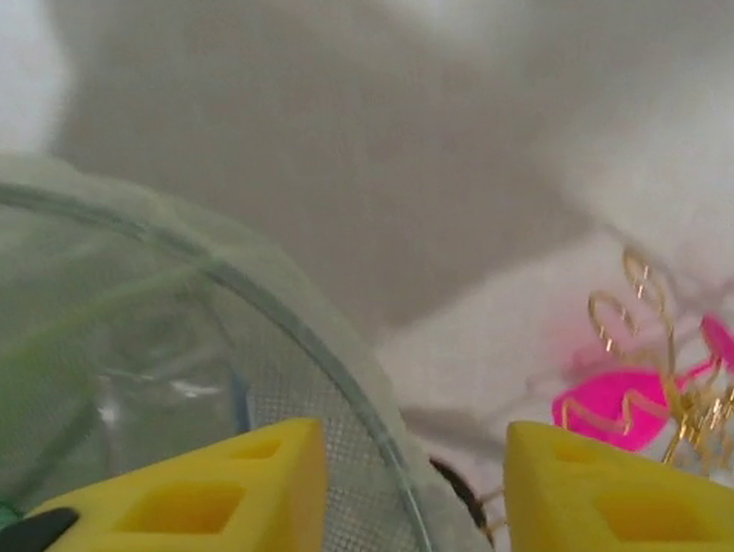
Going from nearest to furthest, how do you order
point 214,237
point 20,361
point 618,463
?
point 618,463, point 214,237, point 20,361

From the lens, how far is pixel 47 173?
19.5 cm

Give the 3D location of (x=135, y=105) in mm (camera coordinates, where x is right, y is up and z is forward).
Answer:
(-137, 101, 366)

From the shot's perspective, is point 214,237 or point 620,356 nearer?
point 214,237

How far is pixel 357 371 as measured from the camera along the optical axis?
233mm

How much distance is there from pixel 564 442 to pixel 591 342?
52.4 centimetres

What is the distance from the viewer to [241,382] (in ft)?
0.81

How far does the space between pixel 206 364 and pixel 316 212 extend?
203 millimetres

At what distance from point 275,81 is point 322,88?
0.088 ft

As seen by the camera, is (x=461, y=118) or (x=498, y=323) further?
(x=498, y=323)

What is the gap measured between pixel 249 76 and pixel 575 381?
0.46 meters

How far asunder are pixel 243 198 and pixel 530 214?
0.20 metres

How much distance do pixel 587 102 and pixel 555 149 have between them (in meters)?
0.04

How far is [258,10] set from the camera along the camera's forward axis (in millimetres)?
318

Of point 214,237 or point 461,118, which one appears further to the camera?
point 461,118

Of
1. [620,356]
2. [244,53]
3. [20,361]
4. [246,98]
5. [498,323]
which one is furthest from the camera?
[620,356]

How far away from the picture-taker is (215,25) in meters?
0.33

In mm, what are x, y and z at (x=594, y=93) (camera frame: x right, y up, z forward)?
(137, 110, 352)

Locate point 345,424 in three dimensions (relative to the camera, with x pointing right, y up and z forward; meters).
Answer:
(-0.008, -0.056, 0.233)

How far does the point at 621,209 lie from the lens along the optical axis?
0.43m

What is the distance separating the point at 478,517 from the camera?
2.006ft

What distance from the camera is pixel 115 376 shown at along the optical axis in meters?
0.26

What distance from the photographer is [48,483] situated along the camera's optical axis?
0.31 metres
